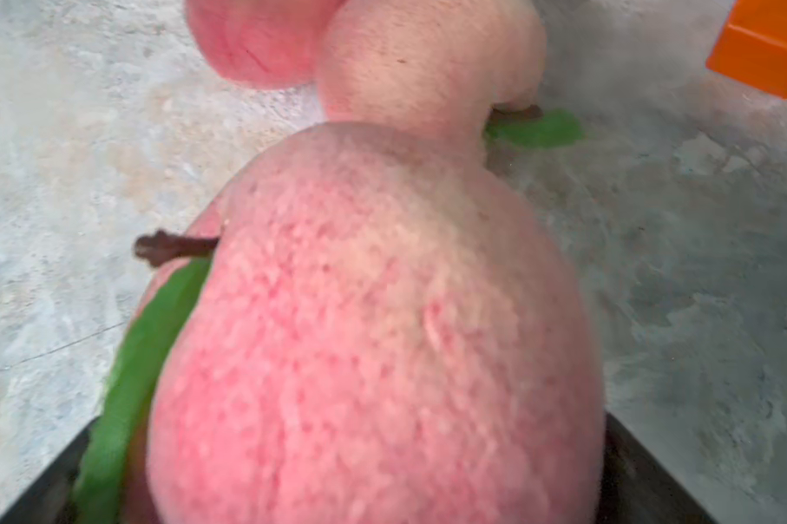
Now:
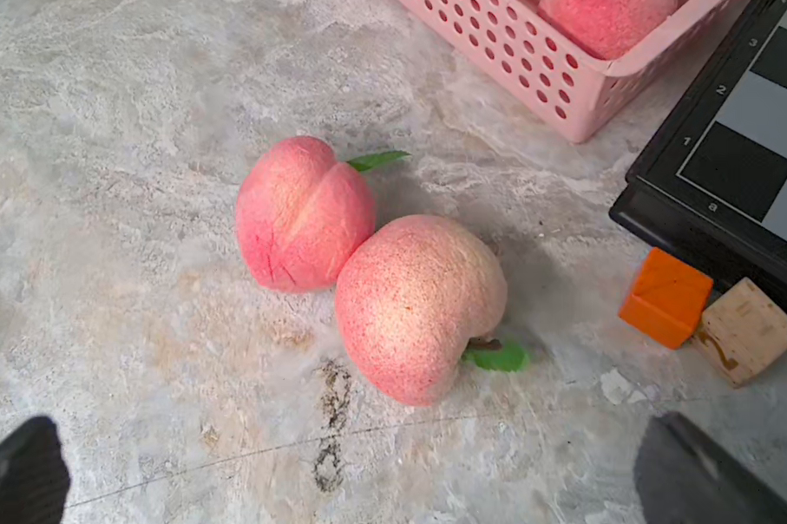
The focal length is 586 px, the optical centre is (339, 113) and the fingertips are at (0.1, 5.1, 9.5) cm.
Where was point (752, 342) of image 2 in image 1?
out of view
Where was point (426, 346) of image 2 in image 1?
[430, 108]
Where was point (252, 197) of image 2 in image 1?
out of view
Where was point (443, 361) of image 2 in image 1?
[457, 126]
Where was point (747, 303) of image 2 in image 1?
out of view
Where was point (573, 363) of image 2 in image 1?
[643, 134]
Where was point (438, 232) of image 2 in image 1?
out of view
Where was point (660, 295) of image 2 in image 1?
[771, 18]
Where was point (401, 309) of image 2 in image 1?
[392, 64]
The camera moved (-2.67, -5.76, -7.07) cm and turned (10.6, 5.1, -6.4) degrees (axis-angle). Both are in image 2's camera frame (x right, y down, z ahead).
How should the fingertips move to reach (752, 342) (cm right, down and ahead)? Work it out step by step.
Match in image 1: out of view, so can't triangulate
Estimated depth ≈ 26.0 cm
Right of the camera ≈ 18.4 cm
Down from the camera ≈ 9.5 cm
Offset = (right, down, depth) − fingertips = (18.4, 9.5, 26.0) − (0.1, 5.1, 9.5) = (18.3, 4.4, 16.5) cm
If I closed now, would that point be between the fingertips? no
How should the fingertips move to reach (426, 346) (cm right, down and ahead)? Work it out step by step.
Match in image 1: (430, 108)
Lens distortion: small, but non-square pixels can throw off triangulation
Estimated depth ≈ 24.3 cm
Right of the camera ≈ 3.6 cm
Down from the camera ≈ 9.0 cm
Offset = (right, down, depth) − fingertips = (3.6, 9.0, 24.3) − (0.1, 5.1, 9.5) = (3.5, 3.9, 14.8) cm
If I closed now, would that point be between the fingertips? no
